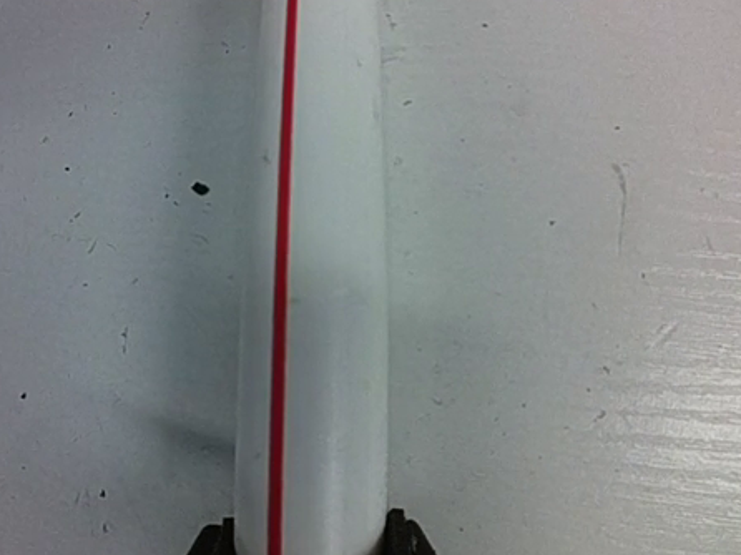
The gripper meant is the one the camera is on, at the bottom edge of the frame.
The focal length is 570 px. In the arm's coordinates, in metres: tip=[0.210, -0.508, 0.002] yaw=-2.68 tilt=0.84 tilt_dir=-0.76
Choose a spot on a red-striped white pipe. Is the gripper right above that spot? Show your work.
Red-striped white pipe: pixel (309, 467)
Spot straight below the gripper: (318, 543)
Error right in the image ≈ 0.004 m
Error up in the image ≈ 0.015 m
Image right, in the arm's axes = (cos(yaw), sin(yaw)) = (cos(-2.68), sin(-2.68)) = (-0.895, -0.445)
Image up, in the arm's axes = (-sin(yaw), cos(yaw)) = (0.445, -0.895)
Move = error right × image right + error up × image up = 0.004 × (-0.895, -0.445) + 0.015 × (0.445, -0.895) = (0.003, -0.015) m
Target = tip + move = (0.210, -0.508) + (0.003, -0.015) = (0.213, -0.523) m
Distance to move = √(0.003² + (-0.015)²) = 0.015 m
Lined up (within 0.02 m)? 0.015 < 0.02, so yes
